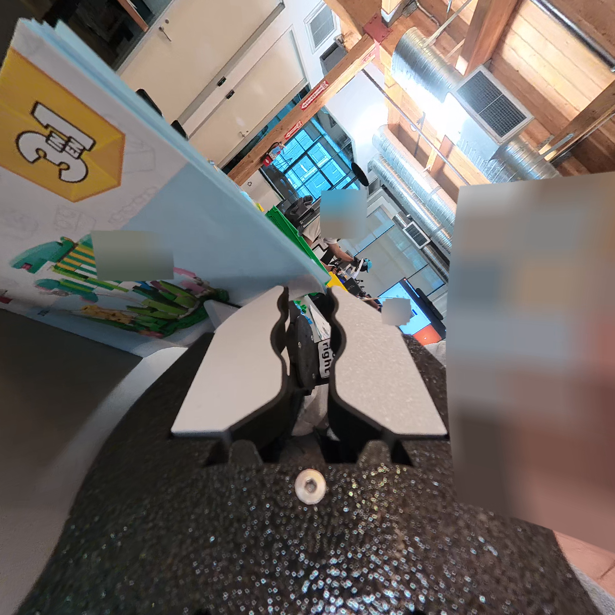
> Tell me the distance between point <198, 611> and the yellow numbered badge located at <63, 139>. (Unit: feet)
0.4
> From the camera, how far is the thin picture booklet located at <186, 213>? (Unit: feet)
0.3
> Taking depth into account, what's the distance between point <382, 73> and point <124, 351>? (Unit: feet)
18.7
